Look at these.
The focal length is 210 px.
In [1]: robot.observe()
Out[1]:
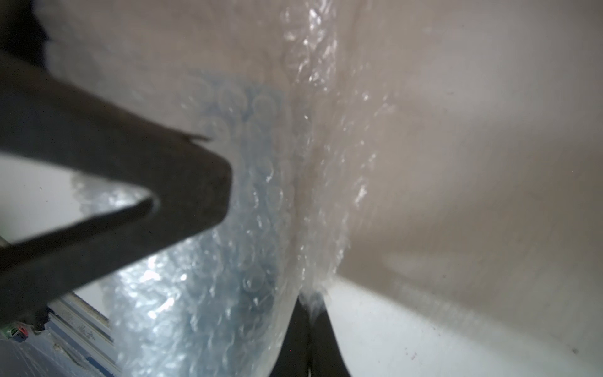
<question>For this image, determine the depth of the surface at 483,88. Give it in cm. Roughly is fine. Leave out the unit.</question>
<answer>8</answer>
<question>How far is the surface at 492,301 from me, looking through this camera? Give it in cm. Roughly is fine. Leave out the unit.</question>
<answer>9</answer>
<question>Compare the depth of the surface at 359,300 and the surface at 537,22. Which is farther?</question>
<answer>surface at 359,300</answer>
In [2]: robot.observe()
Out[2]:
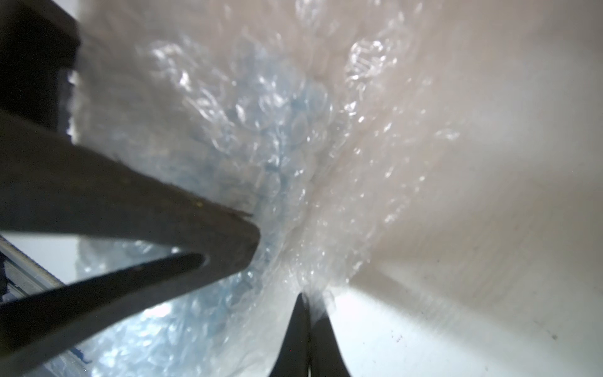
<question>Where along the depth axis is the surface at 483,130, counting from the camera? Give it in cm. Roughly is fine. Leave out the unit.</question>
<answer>8</answer>
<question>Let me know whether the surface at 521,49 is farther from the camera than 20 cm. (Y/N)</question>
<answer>N.</answer>
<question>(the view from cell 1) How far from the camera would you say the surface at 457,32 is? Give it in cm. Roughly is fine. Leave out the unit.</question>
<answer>8</answer>
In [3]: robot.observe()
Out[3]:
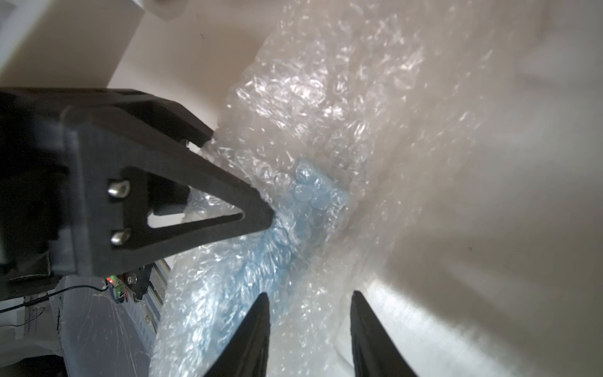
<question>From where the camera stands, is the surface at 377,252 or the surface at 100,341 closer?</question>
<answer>surface at 377,252</answer>
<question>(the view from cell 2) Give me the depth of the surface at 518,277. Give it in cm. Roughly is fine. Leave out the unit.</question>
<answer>9</answer>
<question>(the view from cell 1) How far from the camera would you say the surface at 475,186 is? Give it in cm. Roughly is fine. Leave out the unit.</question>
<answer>9</answer>
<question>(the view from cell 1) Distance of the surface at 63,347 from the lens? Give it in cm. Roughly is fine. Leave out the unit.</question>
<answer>26</answer>
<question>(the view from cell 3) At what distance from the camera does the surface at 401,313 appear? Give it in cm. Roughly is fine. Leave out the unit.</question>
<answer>12</answer>
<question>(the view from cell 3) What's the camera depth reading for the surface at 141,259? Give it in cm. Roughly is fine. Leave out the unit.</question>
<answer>10</answer>
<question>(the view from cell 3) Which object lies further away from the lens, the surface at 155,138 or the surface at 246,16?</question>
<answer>surface at 246,16</answer>
